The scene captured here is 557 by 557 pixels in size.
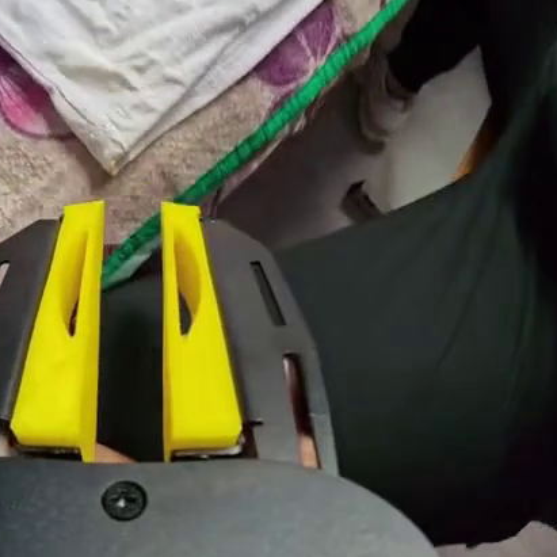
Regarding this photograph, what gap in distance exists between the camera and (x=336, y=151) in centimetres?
109.5

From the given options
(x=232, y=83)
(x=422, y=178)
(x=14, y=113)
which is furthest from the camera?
(x=422, y=178)

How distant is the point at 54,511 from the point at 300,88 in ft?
1.144

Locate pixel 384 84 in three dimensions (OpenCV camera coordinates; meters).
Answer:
(0.319, -0.497, 0.968)

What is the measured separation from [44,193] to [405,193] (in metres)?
1.114

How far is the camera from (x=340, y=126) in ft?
3.598

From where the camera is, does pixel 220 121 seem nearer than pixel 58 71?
No

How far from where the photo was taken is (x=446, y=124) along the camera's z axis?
1223mm

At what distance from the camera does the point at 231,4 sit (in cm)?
25.2

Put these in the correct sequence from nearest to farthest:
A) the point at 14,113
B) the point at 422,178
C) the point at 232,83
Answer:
1. the point at 14,113
2. the point at 232,83
3. the point at 422,178

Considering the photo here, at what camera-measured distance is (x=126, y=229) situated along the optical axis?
0.271 meters

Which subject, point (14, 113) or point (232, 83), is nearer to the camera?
point (14, 113)

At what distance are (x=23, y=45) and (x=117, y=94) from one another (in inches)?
3.20

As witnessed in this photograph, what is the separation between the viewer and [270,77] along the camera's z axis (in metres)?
0.298

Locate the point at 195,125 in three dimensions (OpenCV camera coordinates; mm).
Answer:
(-59, -117, 272)

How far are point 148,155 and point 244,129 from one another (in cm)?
8.7

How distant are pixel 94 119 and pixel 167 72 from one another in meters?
0.065

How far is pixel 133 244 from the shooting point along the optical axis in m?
0.284

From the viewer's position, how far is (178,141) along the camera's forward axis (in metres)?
0.267

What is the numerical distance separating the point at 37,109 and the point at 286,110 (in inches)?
8.26

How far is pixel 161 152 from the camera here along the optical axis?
0.262 meters

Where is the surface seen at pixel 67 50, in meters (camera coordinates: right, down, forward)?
(-0.138, -0.159, 0.203)

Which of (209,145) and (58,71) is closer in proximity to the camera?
(58,71)
